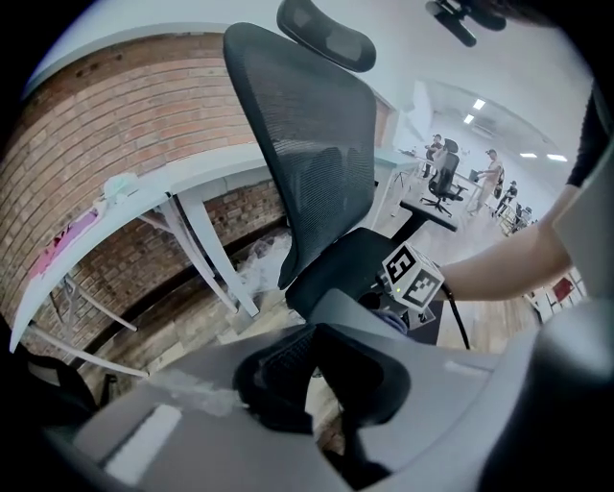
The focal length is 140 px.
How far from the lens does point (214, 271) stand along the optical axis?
917 mm

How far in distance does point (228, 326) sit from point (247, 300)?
24.7cm

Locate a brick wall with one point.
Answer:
(106, 125)

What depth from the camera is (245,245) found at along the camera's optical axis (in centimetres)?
114.3

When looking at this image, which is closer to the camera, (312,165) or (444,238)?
(312,165)

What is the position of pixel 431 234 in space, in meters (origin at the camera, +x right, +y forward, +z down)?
(1.515, 1.536, -0.233)

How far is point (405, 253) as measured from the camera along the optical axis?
21.0cm

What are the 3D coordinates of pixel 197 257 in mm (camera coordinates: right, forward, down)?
(-405, 432, 14)

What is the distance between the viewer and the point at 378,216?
168.7 centimetres

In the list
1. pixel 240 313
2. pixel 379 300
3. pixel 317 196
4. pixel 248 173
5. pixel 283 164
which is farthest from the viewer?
pixel 240 313

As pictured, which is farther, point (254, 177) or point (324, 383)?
point (324, 383)

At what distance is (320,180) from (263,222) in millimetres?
1006

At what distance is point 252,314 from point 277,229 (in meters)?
0.807

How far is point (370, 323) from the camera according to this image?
171mm

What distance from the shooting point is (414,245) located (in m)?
1.357

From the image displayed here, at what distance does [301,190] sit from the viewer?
25.2cm

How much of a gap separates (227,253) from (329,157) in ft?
3.474

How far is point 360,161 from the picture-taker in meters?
0.383
